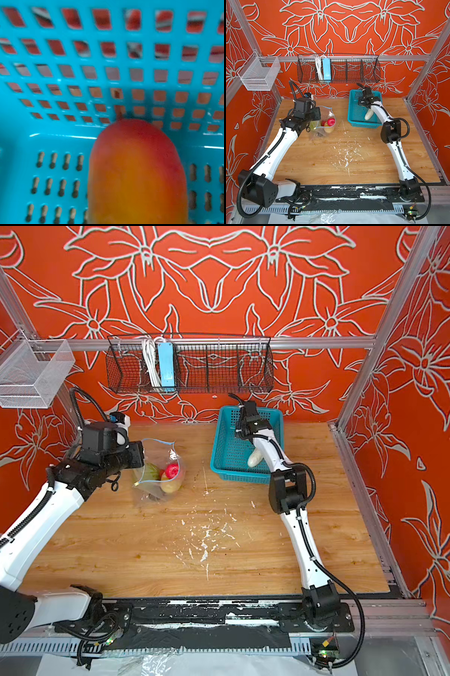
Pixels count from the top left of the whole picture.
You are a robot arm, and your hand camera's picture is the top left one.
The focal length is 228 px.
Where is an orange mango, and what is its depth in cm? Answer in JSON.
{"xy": [137, 208], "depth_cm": 9.5}
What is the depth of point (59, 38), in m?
0.088
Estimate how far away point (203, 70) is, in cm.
9.5
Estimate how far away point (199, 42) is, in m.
0.083
